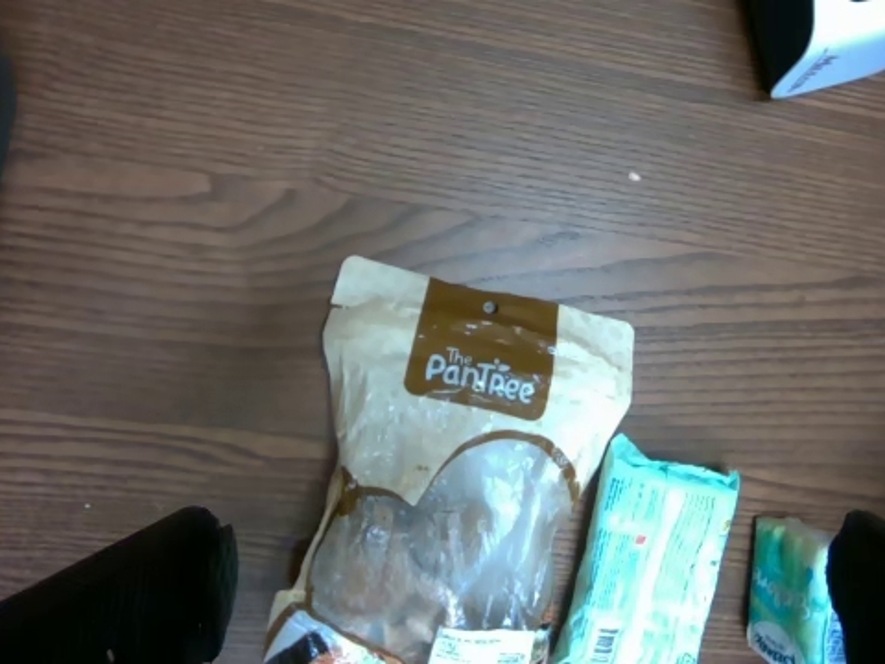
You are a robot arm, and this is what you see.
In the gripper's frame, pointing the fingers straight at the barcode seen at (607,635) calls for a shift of 4.9 centimeters to the right and 19.9 centimeters down.
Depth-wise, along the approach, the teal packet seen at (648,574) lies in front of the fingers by 15.1 centimeters.
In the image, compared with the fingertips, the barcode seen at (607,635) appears lower.
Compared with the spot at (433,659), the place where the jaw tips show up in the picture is higher.
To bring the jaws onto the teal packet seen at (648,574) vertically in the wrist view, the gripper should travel 17.4 centimeters down.
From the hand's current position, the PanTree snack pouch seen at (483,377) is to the left.
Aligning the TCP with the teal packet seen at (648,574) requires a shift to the right.
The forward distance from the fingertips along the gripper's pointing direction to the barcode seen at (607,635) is 13.4 centimeters.
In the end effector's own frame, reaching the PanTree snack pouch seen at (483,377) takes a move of 1.4 centimeters to the left, 7.3 centimeters down and 17.8 centimeters forward.
